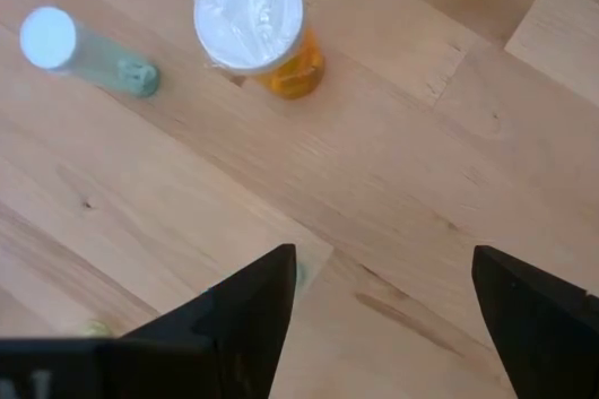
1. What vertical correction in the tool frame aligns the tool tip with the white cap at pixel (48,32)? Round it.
For the arm to point straight at the white cap at pixel (48,32), its up/down shift in the end effector's frame is 7 cm up.
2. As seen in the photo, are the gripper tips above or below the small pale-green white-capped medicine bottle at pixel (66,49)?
In the photo, the gripper tips are below the small pale-green white-capped medicine bottle at pixel (66,49).
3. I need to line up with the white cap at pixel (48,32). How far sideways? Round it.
Around 14 cm left.
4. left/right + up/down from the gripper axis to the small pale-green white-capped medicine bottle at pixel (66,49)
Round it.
The gripper should go 14 cm left and 6 cm up.
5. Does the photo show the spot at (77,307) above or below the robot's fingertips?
In the photo, the spot at (77,307) is below the robot's fingertips.
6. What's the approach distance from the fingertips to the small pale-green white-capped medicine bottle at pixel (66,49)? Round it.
Close to 7 cm.
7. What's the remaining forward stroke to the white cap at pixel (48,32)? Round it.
Roughly 8 cm.
